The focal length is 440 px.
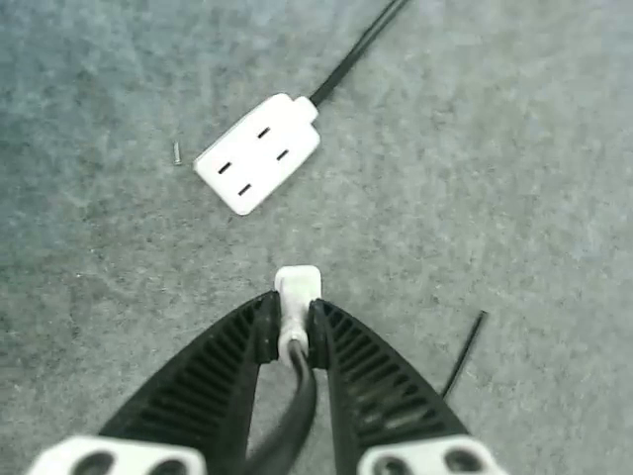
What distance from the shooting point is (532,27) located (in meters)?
0.248

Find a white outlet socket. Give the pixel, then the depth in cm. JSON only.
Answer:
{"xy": [259, 152], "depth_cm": 18.6}

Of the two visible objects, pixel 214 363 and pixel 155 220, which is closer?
pixel 214 363

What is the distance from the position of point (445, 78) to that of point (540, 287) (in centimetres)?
14.2

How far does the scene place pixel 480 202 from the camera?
25.4cm

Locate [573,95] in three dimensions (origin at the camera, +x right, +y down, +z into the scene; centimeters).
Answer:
(14.6, -8.4, 26.5)

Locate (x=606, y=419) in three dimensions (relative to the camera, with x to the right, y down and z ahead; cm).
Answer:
(20.3, 13.1, 32.3)

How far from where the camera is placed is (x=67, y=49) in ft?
0.577

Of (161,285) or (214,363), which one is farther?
(161,285)

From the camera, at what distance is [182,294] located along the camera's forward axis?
8.10 inches

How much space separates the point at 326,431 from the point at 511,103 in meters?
0.209

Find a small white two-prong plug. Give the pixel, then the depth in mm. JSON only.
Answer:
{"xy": [297, 289], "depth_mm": 147}

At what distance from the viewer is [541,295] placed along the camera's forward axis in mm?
281

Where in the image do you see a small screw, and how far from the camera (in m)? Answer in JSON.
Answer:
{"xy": [176, 152], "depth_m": 0.194}

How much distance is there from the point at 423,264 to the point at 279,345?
5.43 inches

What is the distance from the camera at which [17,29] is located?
169mm

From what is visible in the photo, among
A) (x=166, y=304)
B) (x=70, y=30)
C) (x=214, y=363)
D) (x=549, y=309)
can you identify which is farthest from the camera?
(x=549, y=309)

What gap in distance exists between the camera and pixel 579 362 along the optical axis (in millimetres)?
302

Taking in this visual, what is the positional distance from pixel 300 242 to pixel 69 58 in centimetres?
12.3

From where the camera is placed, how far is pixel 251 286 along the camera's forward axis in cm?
21.6
